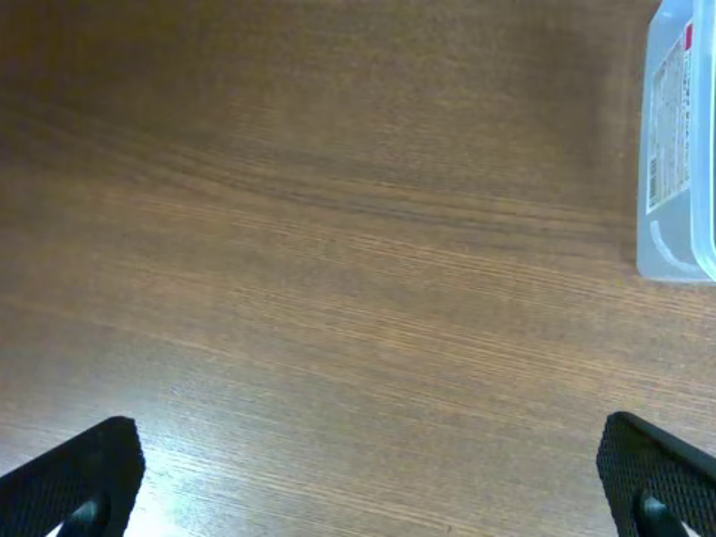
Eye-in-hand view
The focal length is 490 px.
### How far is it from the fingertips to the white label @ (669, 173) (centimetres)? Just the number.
21

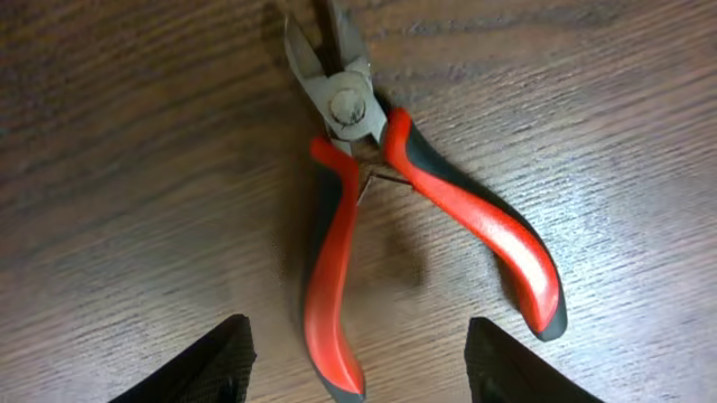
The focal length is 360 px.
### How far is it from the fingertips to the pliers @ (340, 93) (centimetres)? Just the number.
6

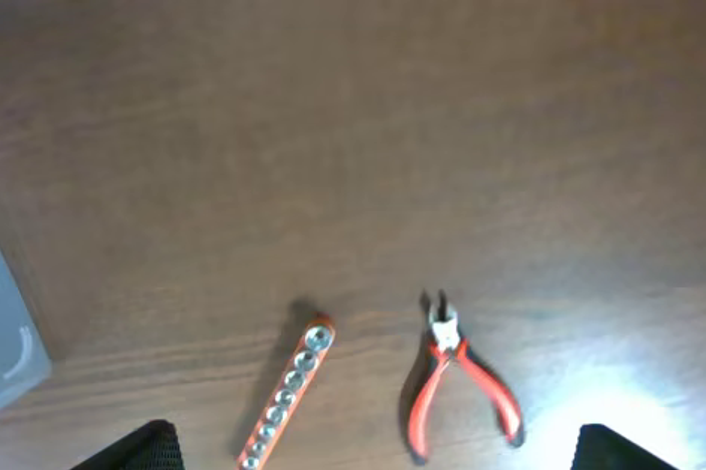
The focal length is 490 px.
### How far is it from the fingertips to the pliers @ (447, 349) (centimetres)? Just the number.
22

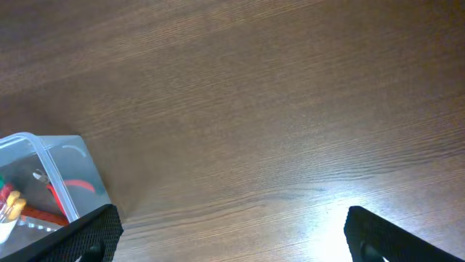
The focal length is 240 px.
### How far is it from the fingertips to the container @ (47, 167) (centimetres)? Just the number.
27

